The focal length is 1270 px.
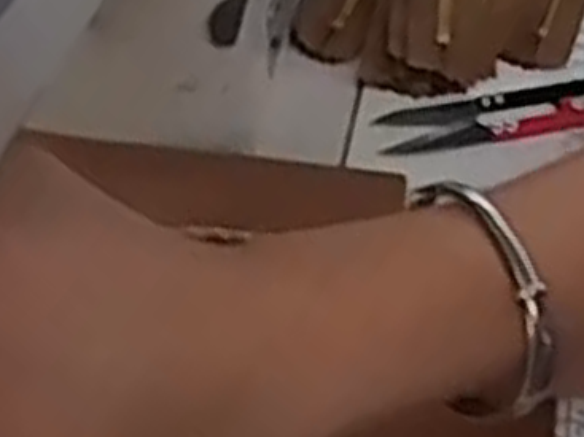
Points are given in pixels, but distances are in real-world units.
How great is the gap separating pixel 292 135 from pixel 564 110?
9.6 centimetres

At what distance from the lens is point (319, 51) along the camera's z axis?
468 millimetres

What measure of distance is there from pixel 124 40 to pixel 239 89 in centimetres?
4.2

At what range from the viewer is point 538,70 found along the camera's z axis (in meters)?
0.458

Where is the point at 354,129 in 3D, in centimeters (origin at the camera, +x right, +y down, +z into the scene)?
(2.2, -3.1, 44.6)

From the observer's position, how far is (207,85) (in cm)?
40.5

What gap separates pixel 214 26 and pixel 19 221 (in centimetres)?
13.8

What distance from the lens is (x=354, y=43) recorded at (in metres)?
0.469

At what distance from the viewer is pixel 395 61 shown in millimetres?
459

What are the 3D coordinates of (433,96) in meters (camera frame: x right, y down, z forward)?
(0.050, -0.044, 0.451)

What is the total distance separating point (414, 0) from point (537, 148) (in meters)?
0.080

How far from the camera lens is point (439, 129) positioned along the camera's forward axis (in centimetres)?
44.0

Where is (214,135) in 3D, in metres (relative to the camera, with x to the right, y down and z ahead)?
(-0.025, -0.027, 0.423)

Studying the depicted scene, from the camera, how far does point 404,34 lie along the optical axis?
1.526 feet

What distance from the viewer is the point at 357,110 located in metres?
0.450

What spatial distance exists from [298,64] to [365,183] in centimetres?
7.0

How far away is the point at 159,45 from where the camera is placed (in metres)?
0.390
